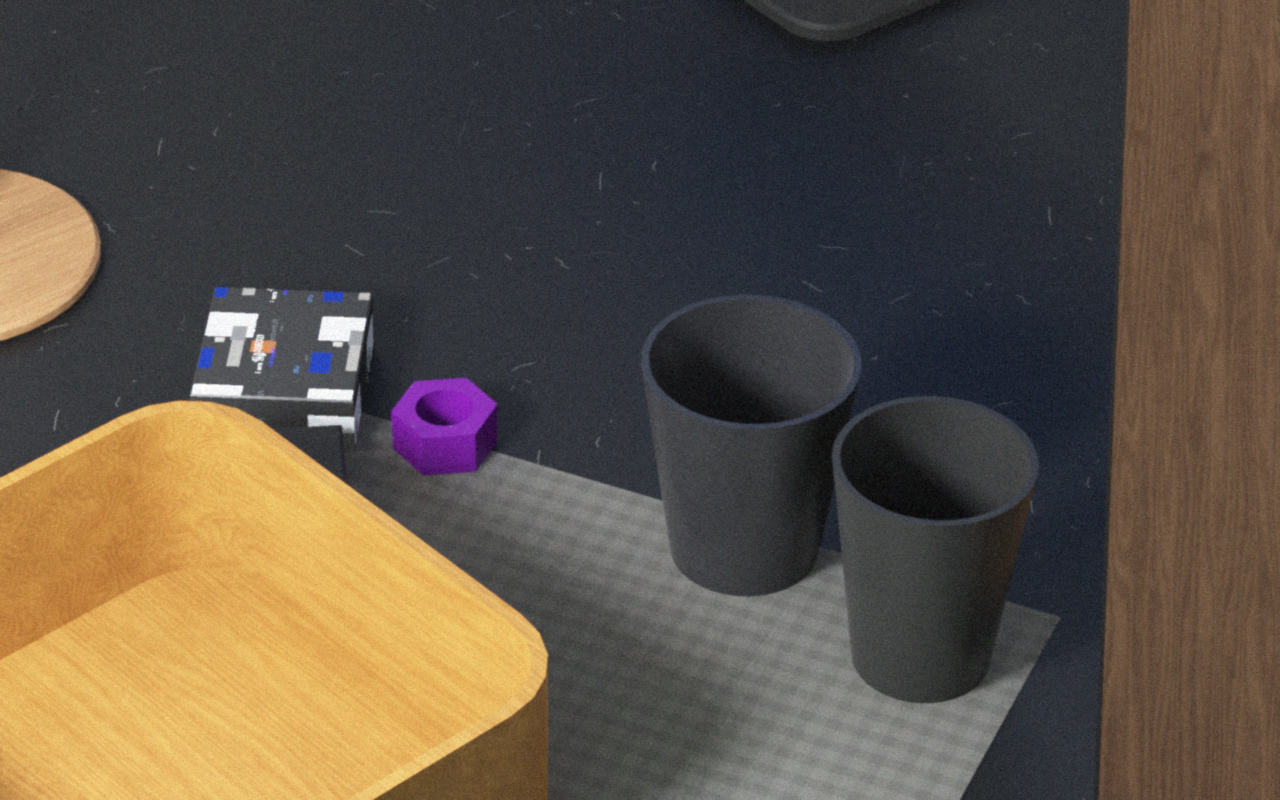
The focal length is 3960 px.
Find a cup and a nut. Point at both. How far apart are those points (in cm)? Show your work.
Cup: pixel (924, 568), depth ≈ 149.1 cm
Nut: pixel (444, 426), depth ≈ 164.5 cm
Offset across the image ≈ 19.6 cm
Depth offset = 164.5 − 149.1 = 15.4 cm
Distance = √(offset across the image² + depth offset²) = √(19.6² + 15.4²) = 24.9 cm
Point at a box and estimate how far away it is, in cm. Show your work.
Position in the image: (288, 356)
Edges: (201, 345), (368, 374)
Size in pixels = √((368 − 201)² + (374 − 345)²) = 169 px
True size ≈ 7.2 cm
Distance from the camera = focal length × true size / size in pixels = 3960 × 7.2 / 169 = 168.7 cm
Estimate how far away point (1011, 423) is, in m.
1.523
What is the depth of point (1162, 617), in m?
2.679
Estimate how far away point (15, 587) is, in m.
1.540
